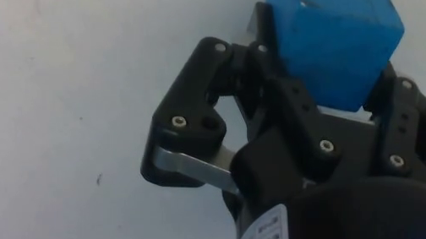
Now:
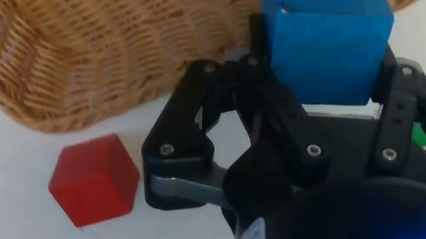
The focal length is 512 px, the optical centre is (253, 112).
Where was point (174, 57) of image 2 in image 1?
out of view
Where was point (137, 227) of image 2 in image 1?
out of view
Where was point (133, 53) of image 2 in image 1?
out of view
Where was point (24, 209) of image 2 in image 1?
out of view
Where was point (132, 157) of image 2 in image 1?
out of view
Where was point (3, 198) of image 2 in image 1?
out of view
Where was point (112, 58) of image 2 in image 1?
out of view
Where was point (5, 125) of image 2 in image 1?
out of view
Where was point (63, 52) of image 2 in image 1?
out of view
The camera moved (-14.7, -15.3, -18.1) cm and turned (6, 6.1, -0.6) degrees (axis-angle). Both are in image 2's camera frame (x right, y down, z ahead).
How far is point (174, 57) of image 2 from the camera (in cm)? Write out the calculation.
Match in image 1: out of view, so can't triangulate
Depth ≈ 34.1 cm
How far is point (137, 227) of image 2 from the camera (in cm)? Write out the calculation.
Match in image 1: out of view, so can't triangulate
Depth ≈ 49.9 cm
